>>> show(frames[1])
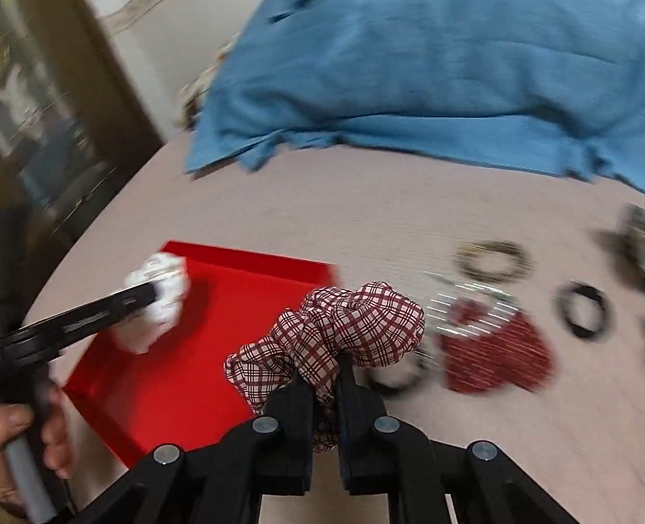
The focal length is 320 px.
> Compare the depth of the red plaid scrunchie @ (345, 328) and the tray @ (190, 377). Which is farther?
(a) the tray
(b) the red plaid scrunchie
(a)
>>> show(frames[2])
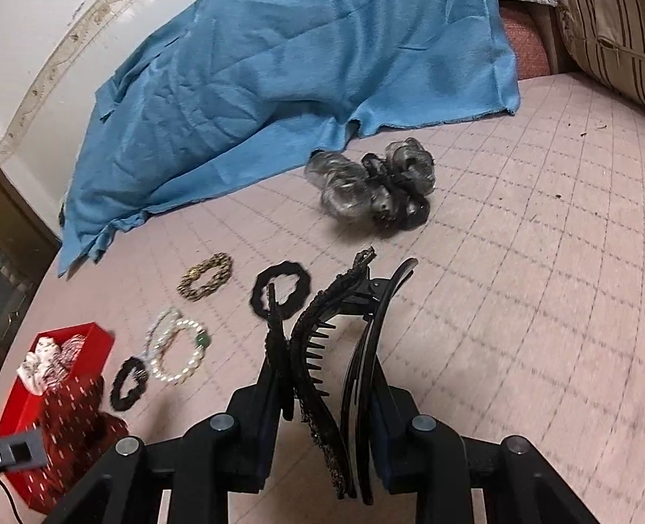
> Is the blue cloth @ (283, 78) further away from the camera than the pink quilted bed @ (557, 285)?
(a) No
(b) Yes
(b)
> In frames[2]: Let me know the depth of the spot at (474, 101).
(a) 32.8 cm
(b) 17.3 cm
(a)
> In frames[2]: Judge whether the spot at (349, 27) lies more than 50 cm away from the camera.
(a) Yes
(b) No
(b)
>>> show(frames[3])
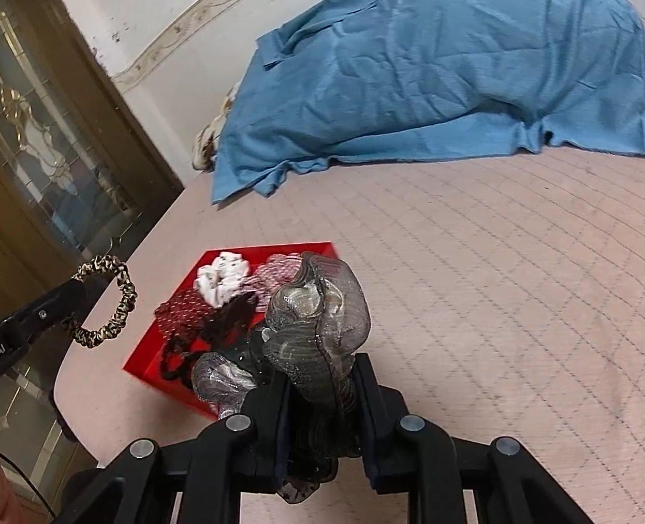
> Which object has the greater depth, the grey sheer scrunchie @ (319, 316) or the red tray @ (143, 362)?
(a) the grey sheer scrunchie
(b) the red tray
(b)
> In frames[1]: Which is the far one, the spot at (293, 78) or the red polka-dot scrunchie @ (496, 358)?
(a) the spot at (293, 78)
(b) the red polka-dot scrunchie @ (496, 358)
(a)
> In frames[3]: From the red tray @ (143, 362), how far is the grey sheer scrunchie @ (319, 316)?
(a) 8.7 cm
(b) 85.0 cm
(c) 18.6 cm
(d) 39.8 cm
(d)
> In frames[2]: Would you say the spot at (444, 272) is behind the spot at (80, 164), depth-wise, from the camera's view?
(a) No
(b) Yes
(a)
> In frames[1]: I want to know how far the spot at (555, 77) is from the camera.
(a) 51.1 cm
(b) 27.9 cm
(b)
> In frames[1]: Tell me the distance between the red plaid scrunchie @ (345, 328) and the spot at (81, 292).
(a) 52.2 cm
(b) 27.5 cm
(a)
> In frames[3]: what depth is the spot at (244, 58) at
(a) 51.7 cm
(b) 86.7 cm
(b)
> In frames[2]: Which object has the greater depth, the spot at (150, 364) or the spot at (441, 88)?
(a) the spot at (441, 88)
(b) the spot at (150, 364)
(a)
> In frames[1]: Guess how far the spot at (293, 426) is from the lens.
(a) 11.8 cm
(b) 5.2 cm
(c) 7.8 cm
(c)
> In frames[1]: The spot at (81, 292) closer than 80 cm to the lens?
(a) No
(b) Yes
(b)
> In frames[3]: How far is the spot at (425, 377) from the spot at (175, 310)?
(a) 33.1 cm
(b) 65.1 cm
(a)
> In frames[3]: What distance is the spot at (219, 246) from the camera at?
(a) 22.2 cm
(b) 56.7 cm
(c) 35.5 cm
(b)
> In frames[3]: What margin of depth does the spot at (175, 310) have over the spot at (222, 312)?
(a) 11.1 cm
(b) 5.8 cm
(b)
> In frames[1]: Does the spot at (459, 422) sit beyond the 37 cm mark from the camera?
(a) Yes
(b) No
(b)
